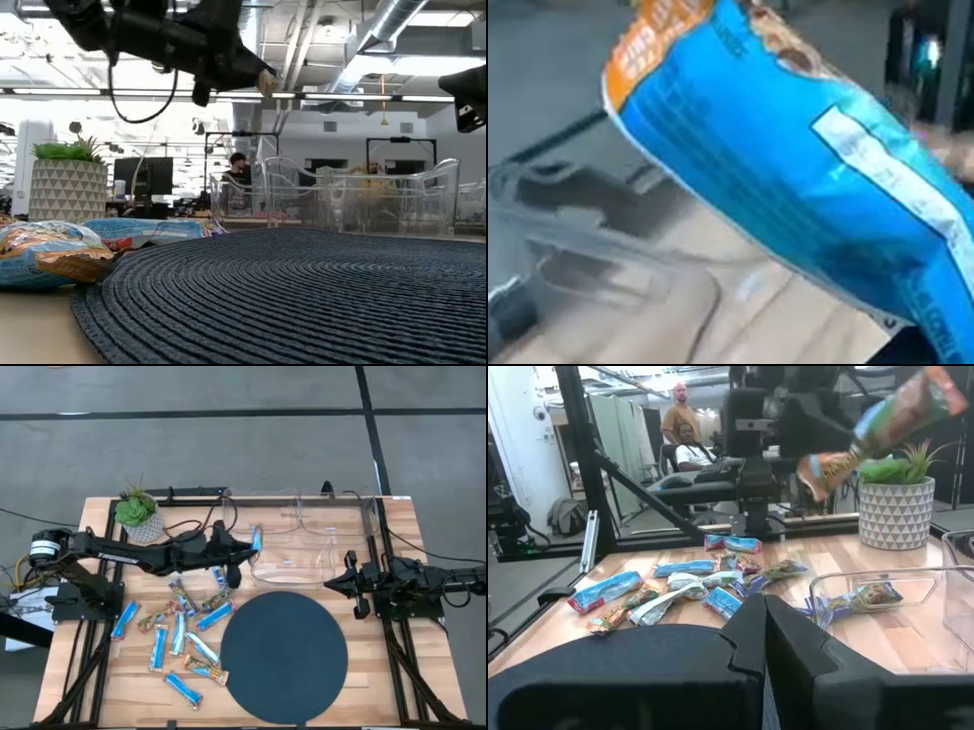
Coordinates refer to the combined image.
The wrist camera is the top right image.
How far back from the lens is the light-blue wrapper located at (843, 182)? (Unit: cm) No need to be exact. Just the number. 9
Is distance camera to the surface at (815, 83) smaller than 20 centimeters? Yes.
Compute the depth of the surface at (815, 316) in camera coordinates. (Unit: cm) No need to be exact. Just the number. 46
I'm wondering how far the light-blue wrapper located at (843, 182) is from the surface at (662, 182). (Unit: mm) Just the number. 490
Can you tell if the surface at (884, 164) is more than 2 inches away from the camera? Yes.
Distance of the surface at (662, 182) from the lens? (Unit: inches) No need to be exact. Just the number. 23
